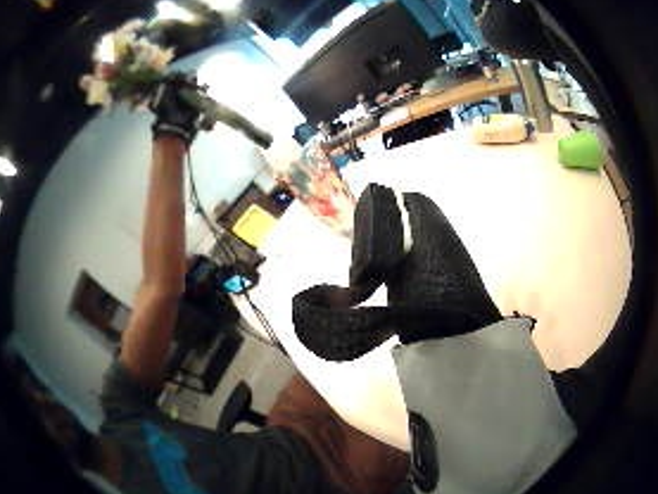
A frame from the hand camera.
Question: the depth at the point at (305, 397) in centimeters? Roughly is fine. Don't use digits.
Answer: forty centimetres

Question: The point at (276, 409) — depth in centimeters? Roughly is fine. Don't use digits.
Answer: forty centimetres

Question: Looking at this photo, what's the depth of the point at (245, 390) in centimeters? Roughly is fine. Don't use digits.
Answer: forty-three centimetres

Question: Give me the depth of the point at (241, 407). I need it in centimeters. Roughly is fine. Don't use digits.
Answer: thirty-nine centimetres

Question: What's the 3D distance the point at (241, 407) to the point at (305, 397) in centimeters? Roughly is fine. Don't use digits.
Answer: twenty-one centimetres

